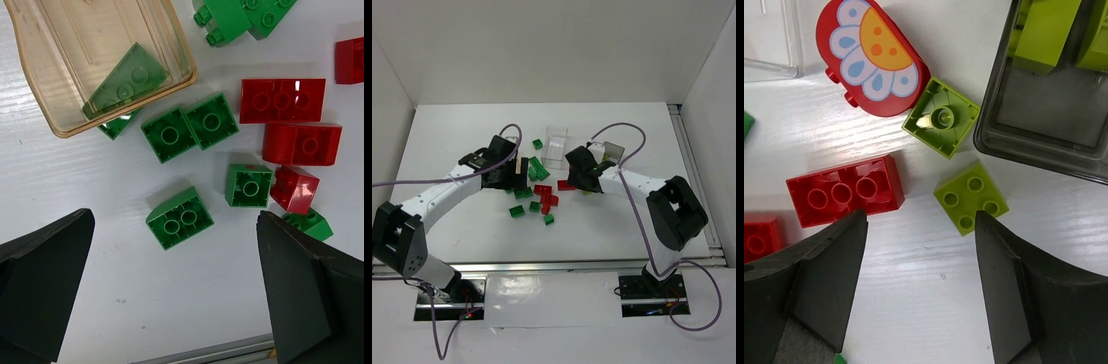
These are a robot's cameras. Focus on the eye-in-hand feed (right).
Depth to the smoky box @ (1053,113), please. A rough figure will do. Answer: I'd estimate 17 cm.
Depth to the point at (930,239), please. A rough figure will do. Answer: I'd estimate 20 cm.
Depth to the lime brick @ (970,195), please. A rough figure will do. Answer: I'd estimate 17 cm.
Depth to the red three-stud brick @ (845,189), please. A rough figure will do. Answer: I'd estimate 18 cm.
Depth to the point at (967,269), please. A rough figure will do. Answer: I'd estimate 20 cm.
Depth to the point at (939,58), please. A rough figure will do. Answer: I'd estimate 17 cm.
